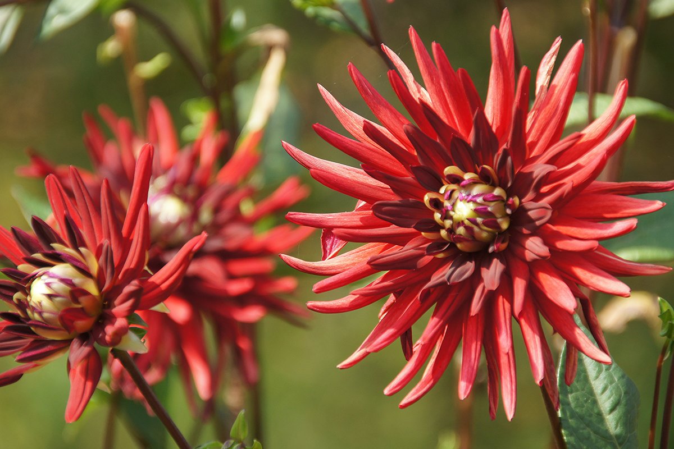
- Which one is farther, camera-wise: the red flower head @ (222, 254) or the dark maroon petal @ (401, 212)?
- The red flower head, by depth.
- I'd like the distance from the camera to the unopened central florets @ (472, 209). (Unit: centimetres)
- Estimated at 30.6 centimetres.
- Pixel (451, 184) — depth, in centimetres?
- Pixel (451, 184) sits about 31.4 centimetres away.
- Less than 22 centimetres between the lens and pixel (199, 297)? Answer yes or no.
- No.
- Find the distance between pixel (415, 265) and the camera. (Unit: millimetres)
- It's roughly 302 millimetres from the lens.
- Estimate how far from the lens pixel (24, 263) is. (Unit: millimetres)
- Approximately 331 millimetres.
